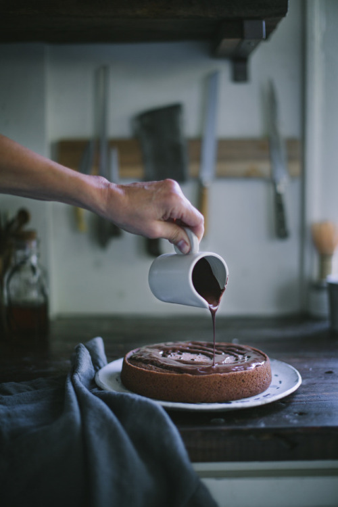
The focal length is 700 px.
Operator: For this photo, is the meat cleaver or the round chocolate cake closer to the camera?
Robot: The round chocolate cake
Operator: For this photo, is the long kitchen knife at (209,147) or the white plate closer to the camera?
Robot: The white plate
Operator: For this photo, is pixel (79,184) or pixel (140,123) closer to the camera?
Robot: Pixel (79,184)
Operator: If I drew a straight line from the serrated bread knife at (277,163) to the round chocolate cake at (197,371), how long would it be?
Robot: 0.68 m
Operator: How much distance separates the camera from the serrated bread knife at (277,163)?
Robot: 1.45 m
